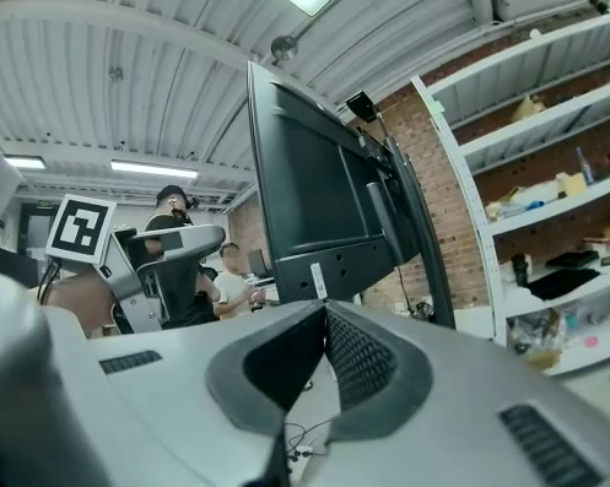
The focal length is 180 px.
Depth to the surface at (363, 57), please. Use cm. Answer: 123.0 cm
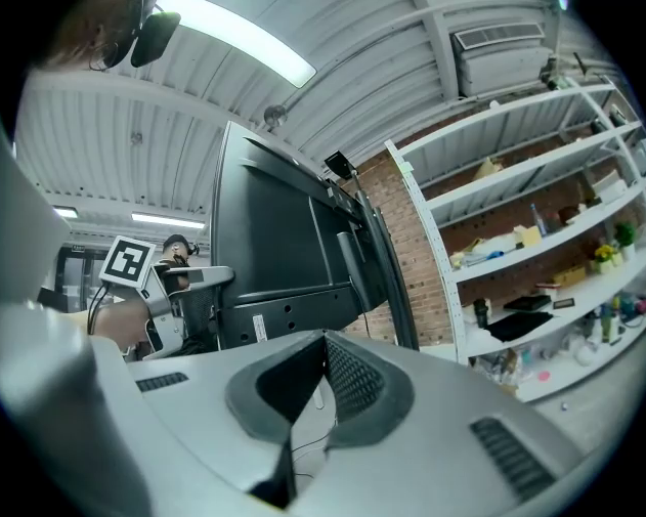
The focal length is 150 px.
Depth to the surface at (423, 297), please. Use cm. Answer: 128.7 cm
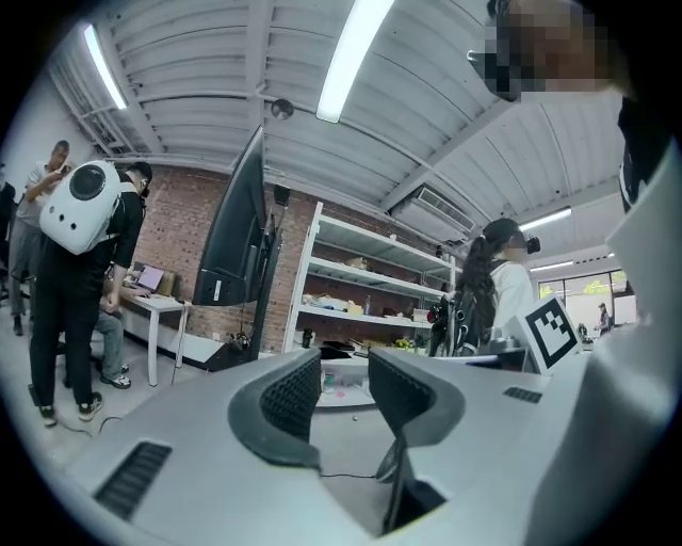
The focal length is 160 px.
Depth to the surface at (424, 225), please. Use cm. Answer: 244.3 cm
